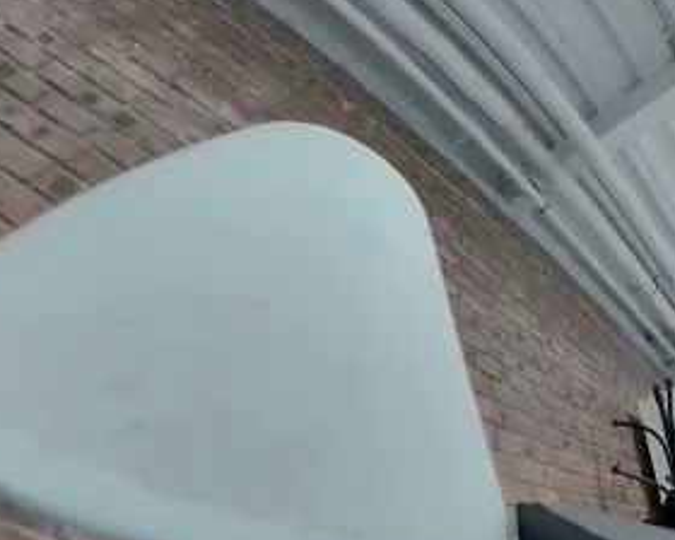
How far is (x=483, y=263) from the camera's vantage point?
1.05 m

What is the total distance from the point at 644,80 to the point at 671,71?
0.12 meters

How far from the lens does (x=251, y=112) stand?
0.85 m

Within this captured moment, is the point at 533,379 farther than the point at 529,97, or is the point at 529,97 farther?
the point at 529,97

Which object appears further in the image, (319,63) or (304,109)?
(319,63)

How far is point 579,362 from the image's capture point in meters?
1.07

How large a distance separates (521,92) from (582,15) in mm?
397

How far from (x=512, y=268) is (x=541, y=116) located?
2.431 ft

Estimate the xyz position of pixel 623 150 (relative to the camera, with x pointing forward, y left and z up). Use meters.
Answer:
(1.315, -1.237, 0.623)

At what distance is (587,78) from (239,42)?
50.60 inches

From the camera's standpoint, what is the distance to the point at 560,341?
1.07 metres

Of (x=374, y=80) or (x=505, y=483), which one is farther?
(x=374, y=80)

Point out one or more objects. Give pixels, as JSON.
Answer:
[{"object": "lampshade", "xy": [189, 365]}]

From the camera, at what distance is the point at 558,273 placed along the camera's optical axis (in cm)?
138.4

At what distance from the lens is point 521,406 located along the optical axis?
779mm

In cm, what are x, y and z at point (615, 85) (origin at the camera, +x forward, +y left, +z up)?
(118.3, -107.1, 85.6)

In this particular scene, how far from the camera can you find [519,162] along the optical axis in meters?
1.25

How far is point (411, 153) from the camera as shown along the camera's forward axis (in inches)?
45.75
